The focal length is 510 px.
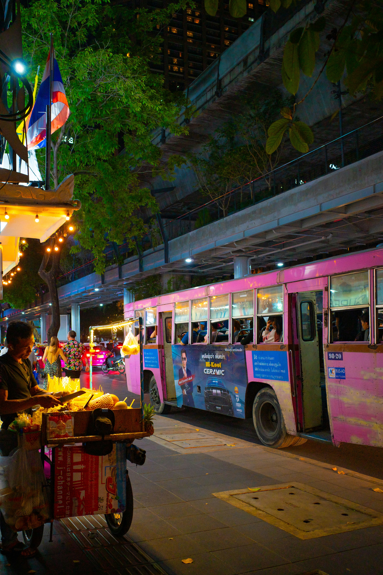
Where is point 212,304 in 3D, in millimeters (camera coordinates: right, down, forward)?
(459, 373, 11098)

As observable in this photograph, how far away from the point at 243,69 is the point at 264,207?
6261mm

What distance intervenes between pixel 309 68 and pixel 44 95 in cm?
792

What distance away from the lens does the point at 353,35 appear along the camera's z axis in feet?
9.18

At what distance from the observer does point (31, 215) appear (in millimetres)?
7192

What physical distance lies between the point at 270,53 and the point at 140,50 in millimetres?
4933

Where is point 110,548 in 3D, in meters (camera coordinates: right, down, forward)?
(-0.75, 2.43, 4.64)

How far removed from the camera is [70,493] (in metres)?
4.42

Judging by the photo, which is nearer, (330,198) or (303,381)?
(303,381)

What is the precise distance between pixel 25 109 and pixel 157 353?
28.3 feet

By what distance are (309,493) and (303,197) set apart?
11.8 m

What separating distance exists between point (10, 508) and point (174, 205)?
28.7m

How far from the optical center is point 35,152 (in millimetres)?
14054

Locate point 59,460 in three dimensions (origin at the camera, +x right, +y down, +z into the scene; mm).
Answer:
(-1173, 1538, 4431)

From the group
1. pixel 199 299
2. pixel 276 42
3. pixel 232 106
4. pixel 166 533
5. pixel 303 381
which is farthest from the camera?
pixel 232 106

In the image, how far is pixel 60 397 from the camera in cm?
500

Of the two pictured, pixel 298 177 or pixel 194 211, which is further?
pixel 194 211

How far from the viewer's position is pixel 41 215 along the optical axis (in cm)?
710

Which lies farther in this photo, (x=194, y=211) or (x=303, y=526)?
(x=194, y=211)

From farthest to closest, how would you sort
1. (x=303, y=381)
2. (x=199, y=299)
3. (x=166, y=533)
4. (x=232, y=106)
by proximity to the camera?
(x=232, y=106) → (x=199, y=299) → (x=303, y=381) → (x=166, y=533)

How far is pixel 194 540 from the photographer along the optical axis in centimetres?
478

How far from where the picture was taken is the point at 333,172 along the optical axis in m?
15.3

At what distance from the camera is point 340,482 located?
22.4ft
